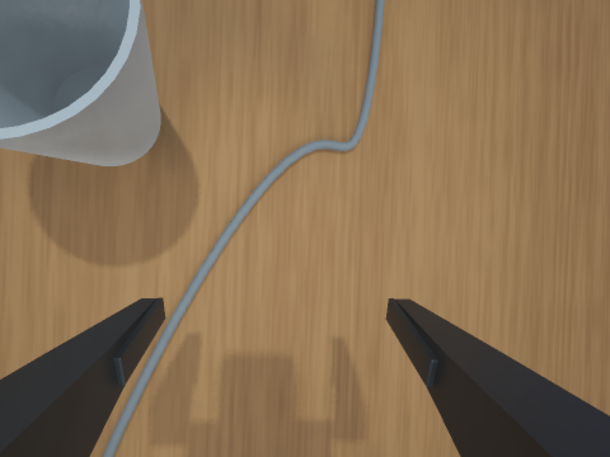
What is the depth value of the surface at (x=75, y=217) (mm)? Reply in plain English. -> The z-distance from the camera to the surface at (x=75, y=217) is 167 mm.
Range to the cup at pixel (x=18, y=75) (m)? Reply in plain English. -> The distance from the camera to the cup at pixel (x=18, y=75) is 0.134 m.
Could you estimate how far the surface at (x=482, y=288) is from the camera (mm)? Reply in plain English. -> The range from the camera to the surface at (x=482, y=288) is 254 mm.
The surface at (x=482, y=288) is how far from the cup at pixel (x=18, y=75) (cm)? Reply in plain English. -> The distance separating the cup at pixel (x=18, y=75) and the surface at (x=482, y=288) is roughly 33.3 cm.
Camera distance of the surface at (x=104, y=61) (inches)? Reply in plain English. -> The surface at (x=104, y=61) sits 6.4 in from the camera.
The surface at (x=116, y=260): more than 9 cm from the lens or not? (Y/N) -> Y
